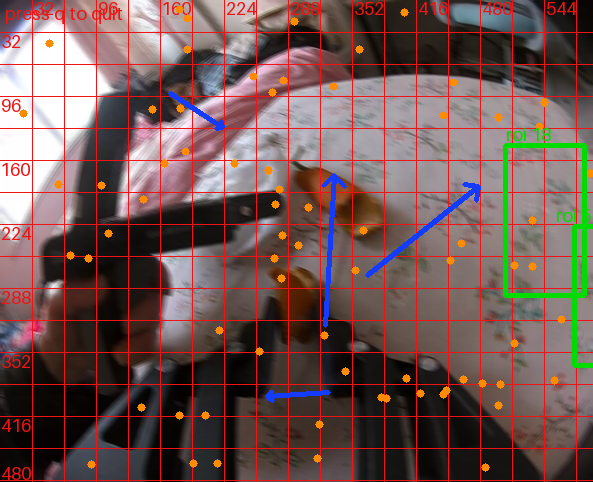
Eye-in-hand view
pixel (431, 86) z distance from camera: 204 millimeters
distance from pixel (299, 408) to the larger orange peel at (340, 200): 128 millimeters
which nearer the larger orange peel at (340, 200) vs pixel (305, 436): pixel (305, 436)
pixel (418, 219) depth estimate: 133 millimeters
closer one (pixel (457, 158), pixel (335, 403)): pixel (335, 403)
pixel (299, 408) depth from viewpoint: 104 millimeters
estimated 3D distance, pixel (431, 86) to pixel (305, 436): 378 millimeters
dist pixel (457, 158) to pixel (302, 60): 517 millimeters
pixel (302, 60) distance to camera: 436 millimeters
